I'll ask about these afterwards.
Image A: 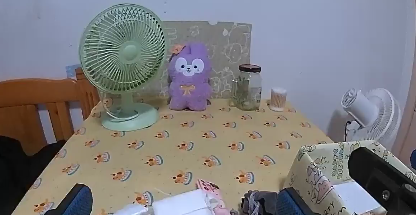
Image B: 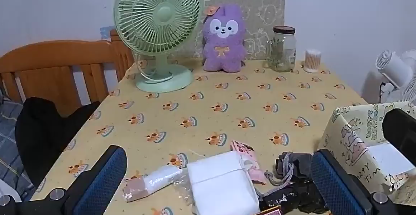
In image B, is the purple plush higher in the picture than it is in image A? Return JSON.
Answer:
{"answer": "yes"}
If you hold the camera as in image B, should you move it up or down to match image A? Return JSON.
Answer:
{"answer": "up"}
